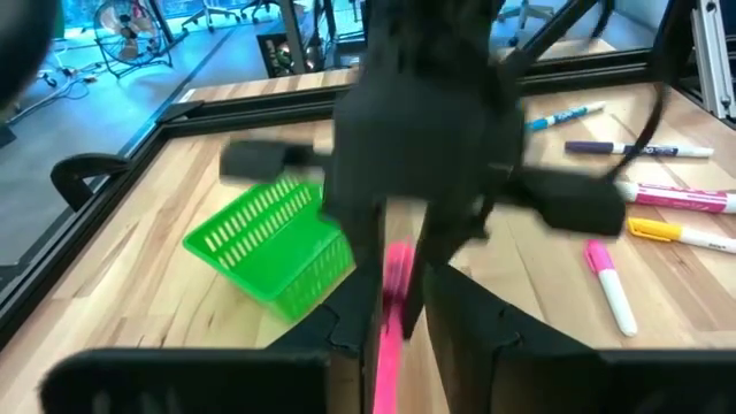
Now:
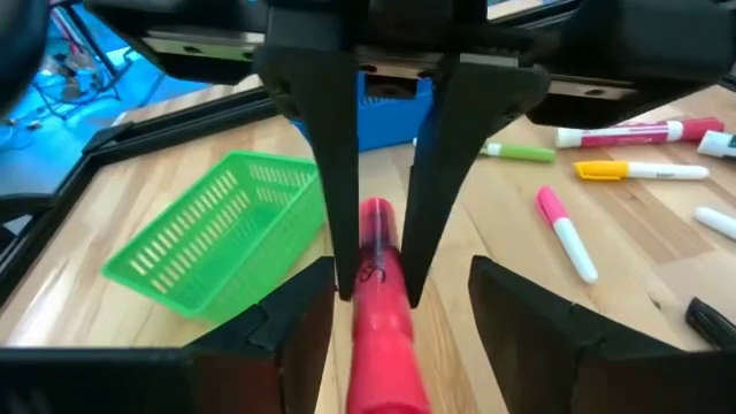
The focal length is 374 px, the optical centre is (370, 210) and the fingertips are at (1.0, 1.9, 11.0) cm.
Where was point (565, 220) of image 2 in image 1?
[611, 272]
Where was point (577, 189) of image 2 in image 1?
[628, 245]
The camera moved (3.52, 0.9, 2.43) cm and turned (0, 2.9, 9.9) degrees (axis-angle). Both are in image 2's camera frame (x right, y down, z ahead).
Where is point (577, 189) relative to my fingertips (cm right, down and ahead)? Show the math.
Same point in image 1: (628, 245)
Lens distortion: small
Corrected for the turn = (628, 245) rotated by (0, -2.9, -9.9) degrees = (603, 202)
Disparity in x = 603 - 577 = 26 px
Pixels from centre = 603 - 370 = 233 px
Depth = (focal length × move right - pixels from centre × move ahead) / disparity = (374 × 3.52 - 233 × 2.43) / 26 = (1316.48 - 566.19) / 26 = 750.29 / 26 = 28.9 cm
Right of the camera ≈ 16.1 cm
Down from the camera ≈ -1.7 cm
From the fingertips = (right, down, depth) - fingertips = (16.1, -1.7, 28.9) - (1.0, 1.9, 11.0) = (15.1, -3.6, 17.9) cm
Would closing now pinch that exact spot? no
